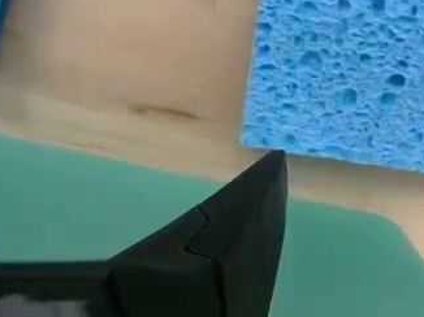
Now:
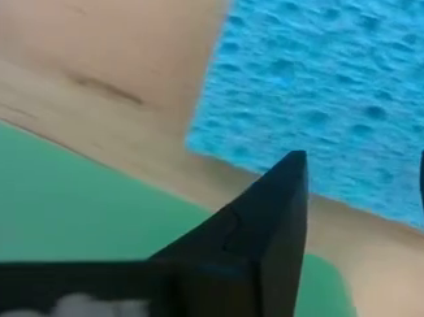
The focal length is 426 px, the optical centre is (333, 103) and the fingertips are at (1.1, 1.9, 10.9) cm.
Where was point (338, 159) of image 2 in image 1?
[373, 128]
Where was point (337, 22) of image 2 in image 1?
[348, 9]
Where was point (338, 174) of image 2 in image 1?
[376, 142]
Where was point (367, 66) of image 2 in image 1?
[381, 41]
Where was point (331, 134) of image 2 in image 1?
[362, 107]
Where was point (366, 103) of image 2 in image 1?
[387, 73]
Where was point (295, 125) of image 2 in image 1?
[331, 105]
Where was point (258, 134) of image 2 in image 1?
[300, 120]
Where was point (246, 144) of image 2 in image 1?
[292, 131]
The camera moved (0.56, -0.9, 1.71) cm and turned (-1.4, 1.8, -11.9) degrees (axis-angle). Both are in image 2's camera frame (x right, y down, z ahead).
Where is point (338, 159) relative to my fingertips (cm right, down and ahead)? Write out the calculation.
In image 1: (373, 128)
Lens distortion: small
With the camera's turn undone = (373, 128) rotated by (1.4, -1.8, 11.9) degrees = (355, 124)
Shift in y = 124 - 159 = -35 px
Pixels from centre = 124 - 103 = 21 px
Depth = (focal length · move down - pixels from centre · move ahead) / shift = (426 · (-0.9) - 21 · 1.71) / (-35) = (-383.4 - 35.91) / (-35) = -419.31 / (-35) = 12.0 cm
Right of the camera = (x - centre x) · depth / focal length = (338 - 333) · 12.0 / 426 = 0.1 cm
Down from the camera = (y - centre y) · depth / focal length = (159 - 103) · 12.0 / 426 = 1.6 cm
From the fingertips = (right, down, depth) - fingertips = (0.1, 1.6, 12.0) - (1.1, 1.9, 10.9) = (-1.0, -0.3, 1.1) cm
Between the fingers? maybe
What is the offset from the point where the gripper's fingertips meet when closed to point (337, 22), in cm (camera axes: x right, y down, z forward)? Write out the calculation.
In image 1: (348, 9)
Lens distortion: small
With the camera's turn undone = (348, 9) rotated by (1.4, -1.8, 11.9) degrees = (355, 2)
Shift in y = 2 - 22 = -20 px
Pixels from centre = 2 - 103 = -101 px
Depth = (focal length · move down - pixels from centre · move ahead) / shift = (426 · (-0.9) - (-101) · 1.71) / (-20) = (-383.4 - (-172.71)) / (-20) = -210.69 / (-20) = 10.5 cm
Right of the camera = (x - centre x) · depth / focal length = (337 - 333) · 10.5 / 426 = 0.1 cm
Down from the camera = (y - centre y) · depth / focal length = (22 - 103) · 10.5 / 426 = -2.0 cm
From the fingertips = (right, down, depth) - fingertips = (0.1, -2.0, 10.5) - (1.1, 1.9, 10.9) = (-1.0, -3.9, -0.4) cm
Between the fingers? no
